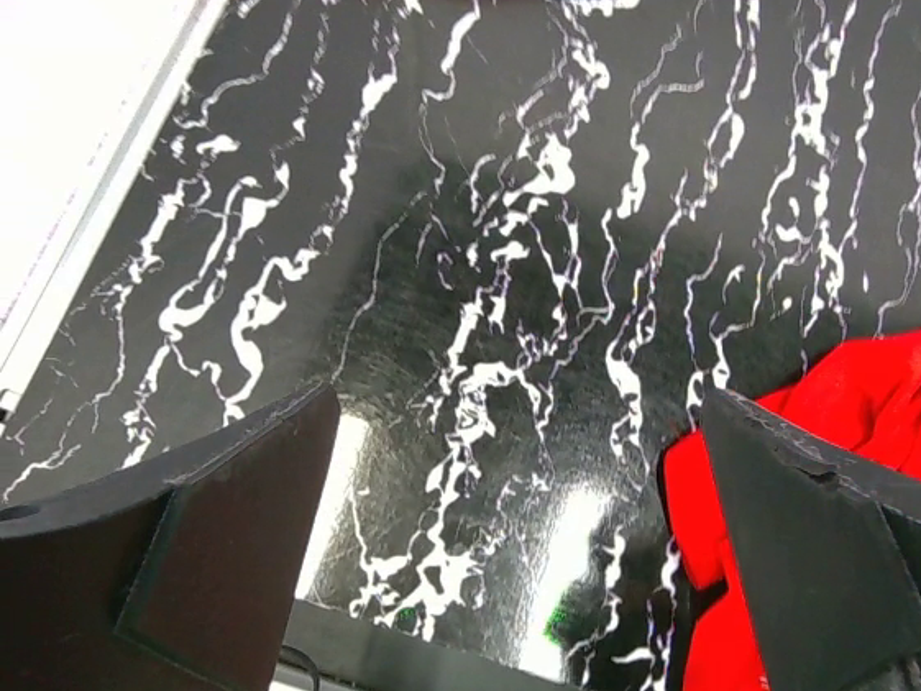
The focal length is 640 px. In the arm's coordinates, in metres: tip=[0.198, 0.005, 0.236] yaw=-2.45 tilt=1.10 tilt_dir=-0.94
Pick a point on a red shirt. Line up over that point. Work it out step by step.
Red shirt: at (920, 402)
Going straight down, the gripper lands at: (474, 447)
Gap right in the image ≈ 0.268 m
Gap up in the image ≈ 0.030 m
Image right, in the arm's axes = (cos(yaw), sin(yaw)) = (cos(-2.45), sin(-2.45)) = (-0.770, -0.638)
Image up, in the arm's axes = (-sin(yaw), cos(yaw)) = (0.638, -0.770)
Move = gap right × image right + gap up × image up = 0.268 × (-0.770, -0.638) + 0.030 × (0.638, -0.770) = (-0.187, -0.194) m
Target = tip + move = (0.198, 0.005) + (-0.187, -0.194) = (0.011, -0.189) m
Distance to move = √((-0.187)² + (-0.194)²) = 0.269 m
Lined up already (within 0.02 m)? 0.269 ≥ 0.02, so no
